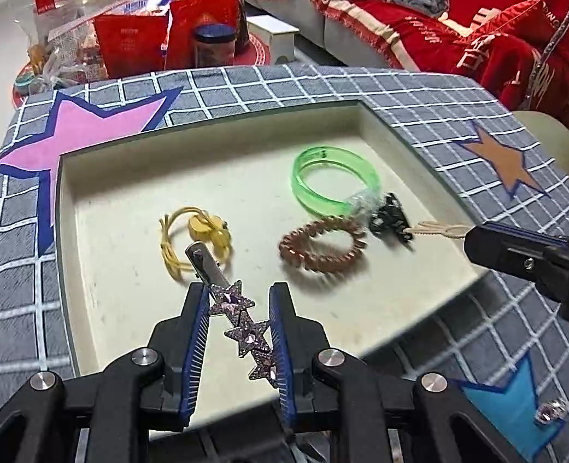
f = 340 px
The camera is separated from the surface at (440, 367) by 19.7cm.
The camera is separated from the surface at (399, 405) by 7.0cm.
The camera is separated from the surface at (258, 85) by 38.0cm.
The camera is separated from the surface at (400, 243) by 25.4cm.
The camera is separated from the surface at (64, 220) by 19.4cm.
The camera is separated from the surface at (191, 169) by 26.6cm.
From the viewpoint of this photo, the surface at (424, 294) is 22.9cm away.
